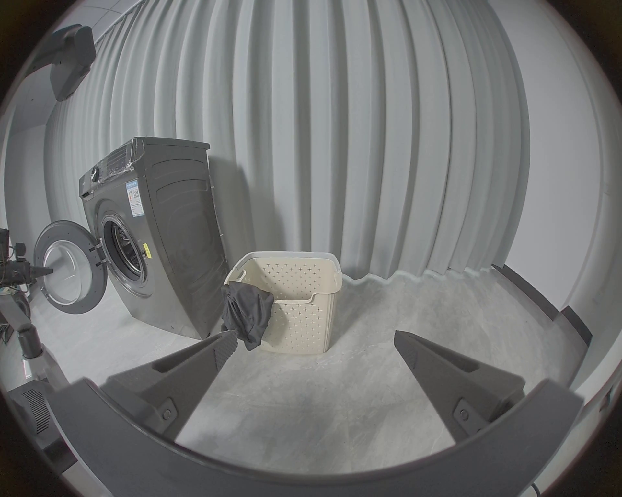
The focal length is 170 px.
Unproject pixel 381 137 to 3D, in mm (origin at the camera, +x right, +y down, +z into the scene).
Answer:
(359, -572, 736)

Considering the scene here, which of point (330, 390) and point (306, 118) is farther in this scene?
point (306, 118)

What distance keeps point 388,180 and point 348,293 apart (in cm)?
69.0

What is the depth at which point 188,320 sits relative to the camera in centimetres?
56.7

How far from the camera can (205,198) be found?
675 mm

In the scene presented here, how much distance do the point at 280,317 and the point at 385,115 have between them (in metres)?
1.065

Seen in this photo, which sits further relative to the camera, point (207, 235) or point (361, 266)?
point (361, 266)

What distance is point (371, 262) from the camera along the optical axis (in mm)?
1075

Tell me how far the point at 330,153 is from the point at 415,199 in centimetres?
56.3

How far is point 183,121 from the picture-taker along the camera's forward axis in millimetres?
653

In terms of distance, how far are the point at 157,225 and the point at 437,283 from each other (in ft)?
5.036

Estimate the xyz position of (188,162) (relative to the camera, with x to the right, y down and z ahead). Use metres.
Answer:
(-0.490, -0.340, 0.532)

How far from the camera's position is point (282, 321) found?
1.738ft

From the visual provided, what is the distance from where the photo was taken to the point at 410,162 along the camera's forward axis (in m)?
0.749

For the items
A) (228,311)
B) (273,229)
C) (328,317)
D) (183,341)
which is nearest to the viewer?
(228,311)

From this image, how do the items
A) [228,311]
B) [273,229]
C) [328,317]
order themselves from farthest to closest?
[273,229] → [328,317] → [228,311]

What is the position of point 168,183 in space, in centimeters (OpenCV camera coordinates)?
(-49.3, -22.2, 45.0)

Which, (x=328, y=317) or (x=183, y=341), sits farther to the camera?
(x=183, y=341)

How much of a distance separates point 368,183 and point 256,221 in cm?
63.6

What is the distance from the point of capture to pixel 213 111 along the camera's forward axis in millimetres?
650

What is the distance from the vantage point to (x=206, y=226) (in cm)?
69.2

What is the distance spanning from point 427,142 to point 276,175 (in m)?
0.854

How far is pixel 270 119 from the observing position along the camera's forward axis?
2.446 feet
